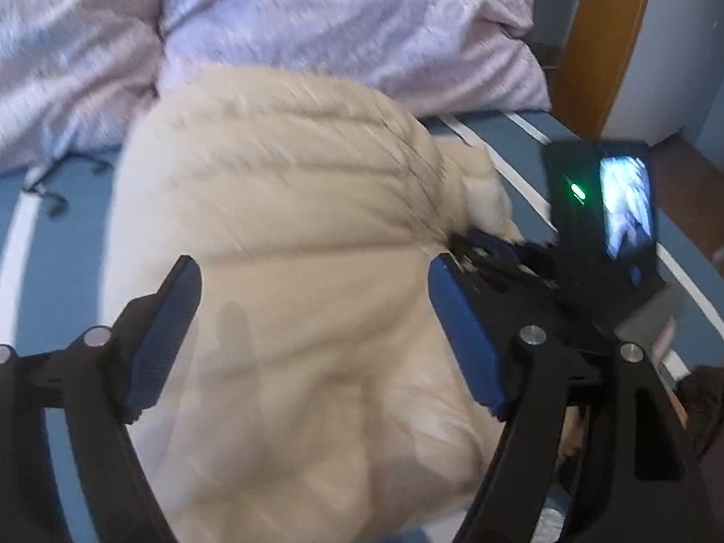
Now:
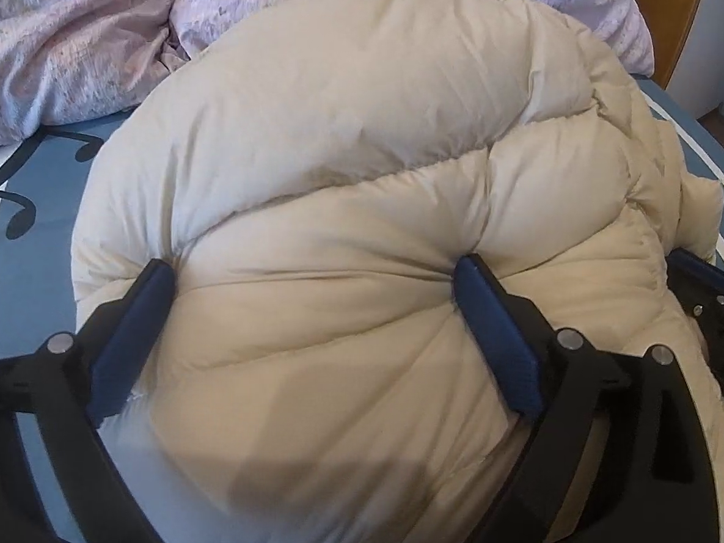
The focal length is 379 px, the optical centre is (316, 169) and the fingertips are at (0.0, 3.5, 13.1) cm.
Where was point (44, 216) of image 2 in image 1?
[75, 209]
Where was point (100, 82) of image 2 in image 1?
[110, 126]
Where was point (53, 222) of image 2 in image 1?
[82, 213]
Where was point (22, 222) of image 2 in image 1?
[59, 211]
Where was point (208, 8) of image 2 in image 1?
[179, 80]
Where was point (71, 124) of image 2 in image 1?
[89, 152]
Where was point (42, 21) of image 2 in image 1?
[72, 83]
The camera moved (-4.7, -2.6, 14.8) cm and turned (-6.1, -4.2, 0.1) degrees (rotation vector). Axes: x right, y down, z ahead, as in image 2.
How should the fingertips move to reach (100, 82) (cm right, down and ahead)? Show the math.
Match in image 1: (110, 126)
Lens distortion: too large to triangulate
Estimated depth: about 22.5 cm
Right of the camera: about -14.8 cm
Down from the camera: about -5.9 cm
Offset = (right, down, depth) - fingertips = (-14.8, -5.9, 22.5) - (0.0, 3.5, 13.1) = (-14.8, -9.4, 9.4) cm
Would the fingertips close on that exact spot? no
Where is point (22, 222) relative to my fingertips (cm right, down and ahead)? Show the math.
Match in image 1: (59, 211)
Lens distortion: noticeable, but triangulation still works here
With the camera's turn undone = (59, 211) rotated by (6.1, 4.2, -0.1) degrees = (99, 170)
Shift in x = 99 - 22 = 77 px
Pixels from centre = 99 - 316 = -217 px
Depth = (focal length * move right - pixels from centre * move ahead) / shift = (379 * (-4.7) - (-217) * 14.8) / 77 = (-1781.3 - (-3211.6)) / 77 = 1430.3 / 77 = 18.6 cm
Right of the camera: about -18.8 cm
Down from the camera: about 3.4 cm
Offset = (right, down, depth) - fingertips = (-18.8, 3.4, 18.6) - (0.0, 3.5, 13.1) = (-18.8, -0.1, 5.5) cm
Would the fingertips close on that exact spot? no
